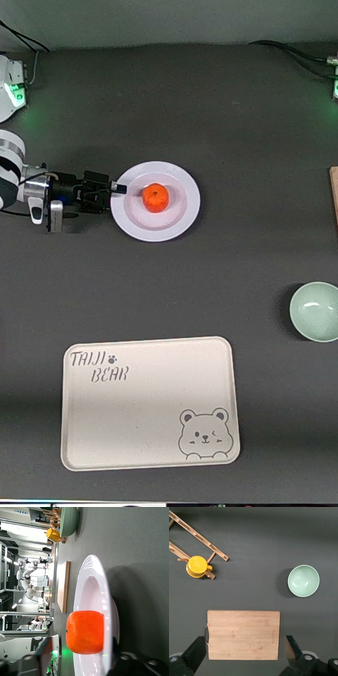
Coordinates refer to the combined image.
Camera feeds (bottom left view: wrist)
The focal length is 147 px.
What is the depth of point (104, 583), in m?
0.154
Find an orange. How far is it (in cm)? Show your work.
Location: (85, 632)
Endpoints: (85, 610), (85, 654)
Size in the image = 654 - 610 = 44 px
Actual size ≈ 5.8 cm
Distance from the camera = focal length × actual size / size in the image = 147 × 5.8 / 44 = 19.4 cm
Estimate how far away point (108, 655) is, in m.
0.128
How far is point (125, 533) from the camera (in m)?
0.197
